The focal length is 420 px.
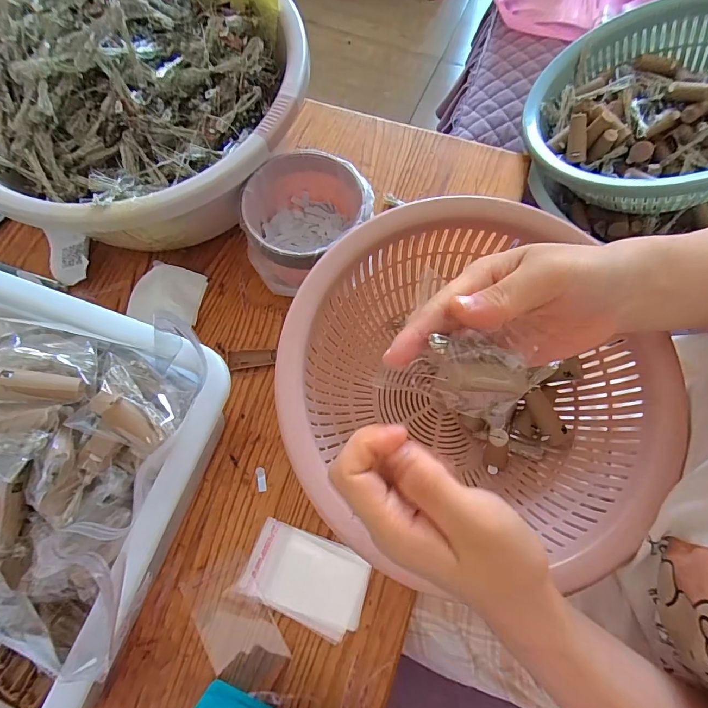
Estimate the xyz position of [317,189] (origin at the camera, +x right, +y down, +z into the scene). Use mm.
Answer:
(-39, -176, 441)

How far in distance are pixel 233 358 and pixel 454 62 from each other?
1.331 m

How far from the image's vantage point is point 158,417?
10.58 inches

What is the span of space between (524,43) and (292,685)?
90.0cm

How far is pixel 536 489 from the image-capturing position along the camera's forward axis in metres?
0.354

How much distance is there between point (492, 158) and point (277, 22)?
27.1cm

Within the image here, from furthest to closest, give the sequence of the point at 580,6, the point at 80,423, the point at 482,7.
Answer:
the point at 482,7 > the point at 580,6 > the point at 80,423

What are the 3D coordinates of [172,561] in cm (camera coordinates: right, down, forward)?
(-15.8, 18.0, 36.2)

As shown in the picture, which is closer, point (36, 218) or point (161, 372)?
point (161, 372)

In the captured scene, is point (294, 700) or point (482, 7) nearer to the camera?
point (294, 700)

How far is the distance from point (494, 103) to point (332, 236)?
409 millimetres

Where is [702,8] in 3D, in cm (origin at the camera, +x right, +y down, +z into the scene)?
(38.6, -38.2, 45.7)

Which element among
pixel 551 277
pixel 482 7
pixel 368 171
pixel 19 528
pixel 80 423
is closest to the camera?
pixel 551 277

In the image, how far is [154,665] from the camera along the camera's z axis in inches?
13.41

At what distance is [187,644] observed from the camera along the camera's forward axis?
0.344 m

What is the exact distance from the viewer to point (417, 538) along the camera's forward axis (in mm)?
169

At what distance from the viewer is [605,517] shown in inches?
11.41

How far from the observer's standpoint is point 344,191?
421 millimetres

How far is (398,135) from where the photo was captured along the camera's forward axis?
50.2cm

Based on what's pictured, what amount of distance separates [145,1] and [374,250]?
320mm

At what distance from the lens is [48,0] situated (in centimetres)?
38.0

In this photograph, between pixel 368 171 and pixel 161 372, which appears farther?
pixel 368 171

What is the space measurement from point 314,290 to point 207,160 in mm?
169
